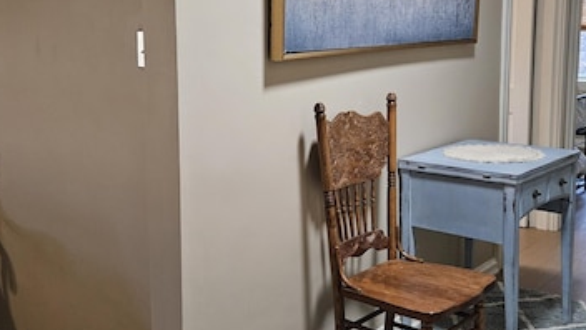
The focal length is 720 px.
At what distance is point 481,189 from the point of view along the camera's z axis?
8.73 ft

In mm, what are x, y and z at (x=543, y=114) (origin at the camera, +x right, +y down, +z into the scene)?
(1479, -303, 4271)

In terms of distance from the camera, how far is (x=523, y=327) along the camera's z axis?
310 centimetres

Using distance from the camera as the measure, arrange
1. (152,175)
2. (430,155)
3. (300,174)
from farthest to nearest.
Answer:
1. (430,155)
2. (300,174)
3. (152,175)

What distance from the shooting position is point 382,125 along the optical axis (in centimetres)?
263

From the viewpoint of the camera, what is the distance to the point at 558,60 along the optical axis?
13.7 ft

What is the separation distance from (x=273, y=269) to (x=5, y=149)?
3.82 ft

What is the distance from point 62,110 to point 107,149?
264 millimetres

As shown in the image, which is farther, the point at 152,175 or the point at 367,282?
the point at 367,282

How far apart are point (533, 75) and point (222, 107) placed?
2756mm

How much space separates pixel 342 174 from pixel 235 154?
469mm

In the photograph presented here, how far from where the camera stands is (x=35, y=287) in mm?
2696

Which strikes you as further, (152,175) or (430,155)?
(430,155)

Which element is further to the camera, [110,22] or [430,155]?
[430,155]

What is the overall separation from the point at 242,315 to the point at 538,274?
2.07 metres

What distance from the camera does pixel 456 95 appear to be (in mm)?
3279

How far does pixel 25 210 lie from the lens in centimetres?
266

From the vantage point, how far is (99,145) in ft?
7.66

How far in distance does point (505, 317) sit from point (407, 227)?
0.57m

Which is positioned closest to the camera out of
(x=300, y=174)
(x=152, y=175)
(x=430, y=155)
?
(x=152, y=175)

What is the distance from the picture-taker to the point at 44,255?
8.62 ft

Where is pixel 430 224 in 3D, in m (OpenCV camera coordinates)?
(0.54, 0.23, 2.84)

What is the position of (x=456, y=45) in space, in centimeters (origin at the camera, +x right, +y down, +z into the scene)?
(74, -54, 321)
